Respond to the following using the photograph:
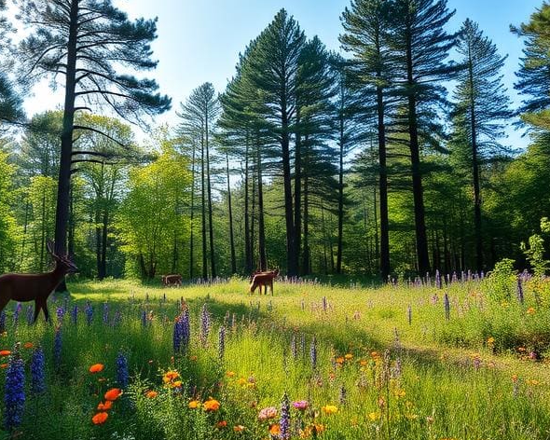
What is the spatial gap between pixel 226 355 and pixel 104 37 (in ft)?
42.3

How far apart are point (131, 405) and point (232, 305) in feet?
23.8

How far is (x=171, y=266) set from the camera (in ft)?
103

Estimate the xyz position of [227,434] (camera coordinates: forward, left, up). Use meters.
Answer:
(2.63, 0.35, -1.49)

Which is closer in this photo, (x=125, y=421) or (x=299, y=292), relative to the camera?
(x=125, y=421)

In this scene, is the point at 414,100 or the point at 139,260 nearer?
the point at 414,100

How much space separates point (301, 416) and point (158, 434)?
992 millimetres

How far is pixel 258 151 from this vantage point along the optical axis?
24.9 meters

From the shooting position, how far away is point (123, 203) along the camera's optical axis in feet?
91.4

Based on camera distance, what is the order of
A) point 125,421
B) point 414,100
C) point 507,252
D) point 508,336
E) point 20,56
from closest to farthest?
point 125,421 < point 508,336 < point 20,56 < point 414,100 < point 507,252

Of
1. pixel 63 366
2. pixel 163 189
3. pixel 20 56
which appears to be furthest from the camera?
pixel 163 189

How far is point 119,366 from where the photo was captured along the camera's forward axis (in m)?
3.00

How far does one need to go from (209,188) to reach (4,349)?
97.0 ft

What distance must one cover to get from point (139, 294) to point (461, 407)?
1219 centimetres

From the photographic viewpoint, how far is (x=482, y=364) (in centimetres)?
489

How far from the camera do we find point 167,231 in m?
27.9

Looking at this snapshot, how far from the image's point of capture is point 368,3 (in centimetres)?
1929

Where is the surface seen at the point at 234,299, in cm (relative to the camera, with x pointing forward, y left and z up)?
(1112, 133, -236)

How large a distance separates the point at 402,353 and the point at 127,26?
43.3 ft

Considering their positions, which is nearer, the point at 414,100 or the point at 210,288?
the point at 210,288

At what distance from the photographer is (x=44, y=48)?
11.6 meters

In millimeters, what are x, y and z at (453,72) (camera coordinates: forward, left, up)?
(19357, -9245, 7921)

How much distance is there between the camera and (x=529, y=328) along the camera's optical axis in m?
6.45
